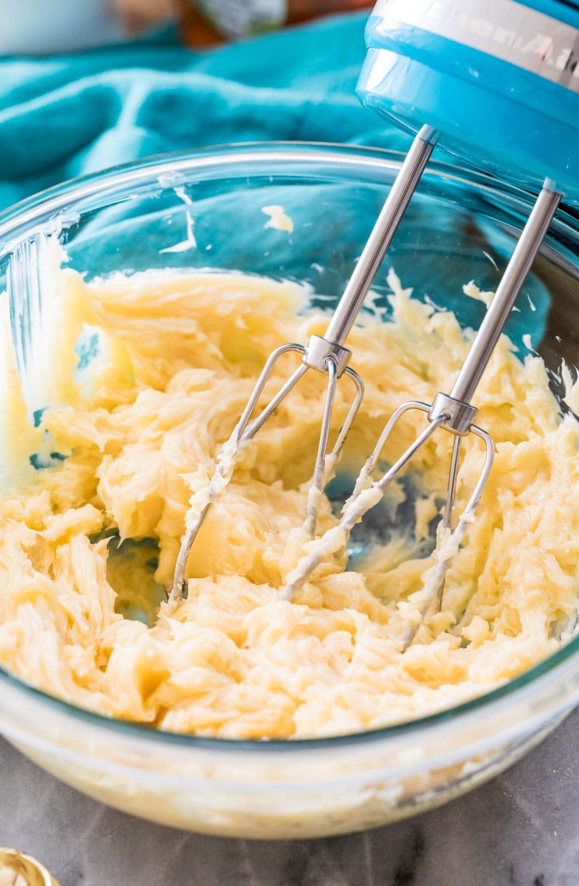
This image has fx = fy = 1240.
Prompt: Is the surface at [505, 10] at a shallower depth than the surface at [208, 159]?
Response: Yes

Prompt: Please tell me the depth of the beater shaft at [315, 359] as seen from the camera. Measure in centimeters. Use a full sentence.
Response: The beater shaft at [315, 359] lies at roughly 34.8 centimetres from the camera.

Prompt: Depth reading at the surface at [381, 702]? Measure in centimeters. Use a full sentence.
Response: Seen from the camera, the surface at [381, 702] lies at a depth of 31.0 centimetres.

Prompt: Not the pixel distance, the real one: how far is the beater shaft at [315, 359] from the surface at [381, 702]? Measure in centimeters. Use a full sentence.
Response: The distance from the beater shaft at [315, 359] to the surface at [381, 702] is 9.7 centimetres.

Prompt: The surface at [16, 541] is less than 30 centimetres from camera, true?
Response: No

